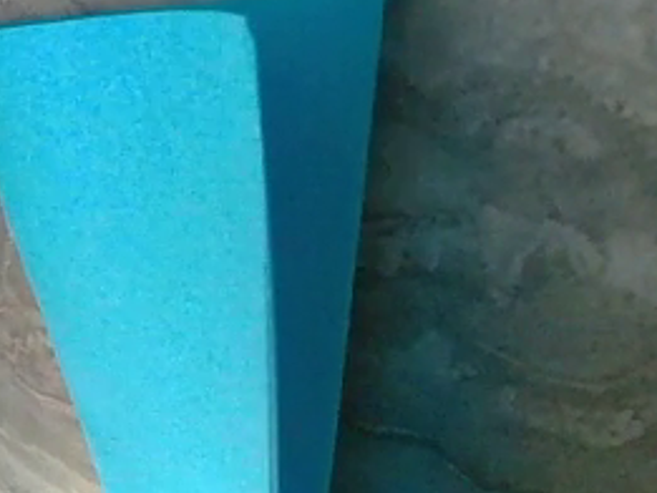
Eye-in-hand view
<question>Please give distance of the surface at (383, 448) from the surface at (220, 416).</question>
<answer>Estimated: 0.021 metres.</answer>
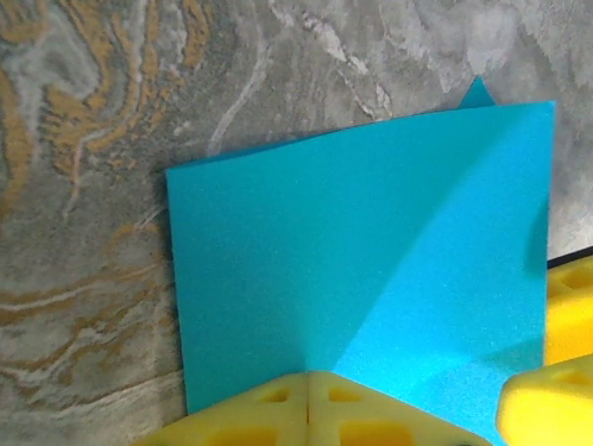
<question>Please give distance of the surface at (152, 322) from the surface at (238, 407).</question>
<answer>Estimated: 0.022 metres.</answer>
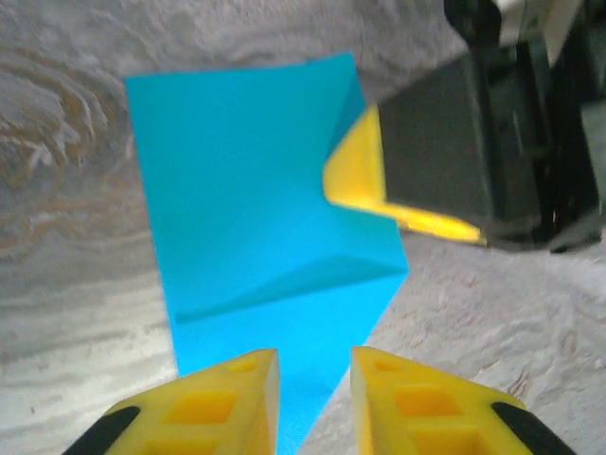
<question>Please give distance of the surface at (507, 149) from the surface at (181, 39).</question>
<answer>Estimated: 0.138 metres.</answer>
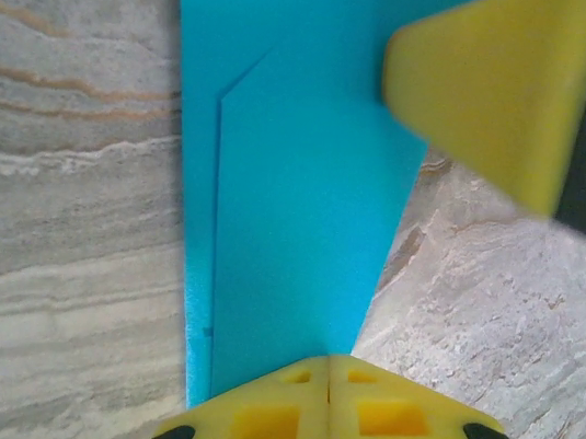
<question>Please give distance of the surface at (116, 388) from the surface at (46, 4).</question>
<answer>Estimated: 0.057 metres.</answer>
